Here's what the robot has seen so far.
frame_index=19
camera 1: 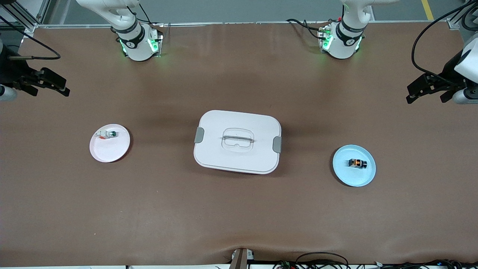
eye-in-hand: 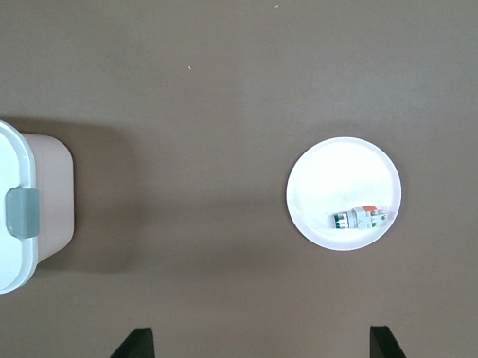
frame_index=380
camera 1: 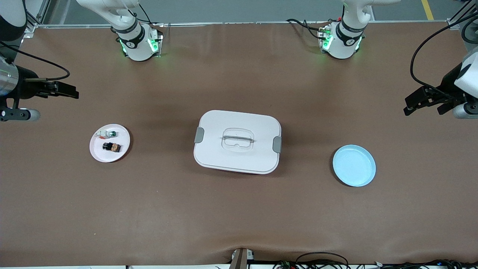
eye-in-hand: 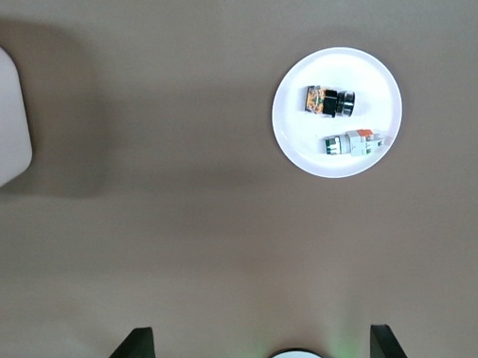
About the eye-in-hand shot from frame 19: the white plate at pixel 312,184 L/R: Right.
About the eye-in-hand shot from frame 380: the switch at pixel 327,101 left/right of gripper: Right.
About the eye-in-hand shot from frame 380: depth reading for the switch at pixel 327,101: 49.5 centimetres.
